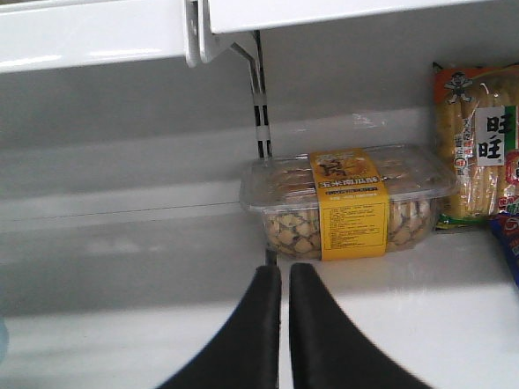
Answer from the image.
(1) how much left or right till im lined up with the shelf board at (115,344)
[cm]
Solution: left: 15.7 cm
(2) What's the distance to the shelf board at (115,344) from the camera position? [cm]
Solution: approx. 42.0 cm
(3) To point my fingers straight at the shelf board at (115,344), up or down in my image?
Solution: down
